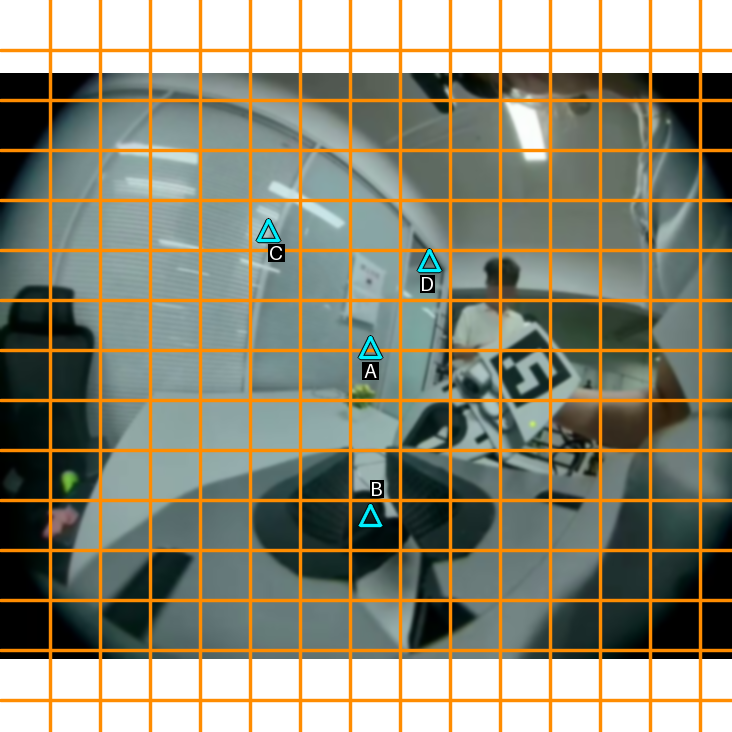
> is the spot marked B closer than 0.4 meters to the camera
yes
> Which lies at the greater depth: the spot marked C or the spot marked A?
The spot marked A is further away.
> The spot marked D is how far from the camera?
Its depth is about 1.81 meters.
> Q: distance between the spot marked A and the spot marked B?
Approximately 1.16 meters.
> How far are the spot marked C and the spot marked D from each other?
Straight line: 1.79 meters.
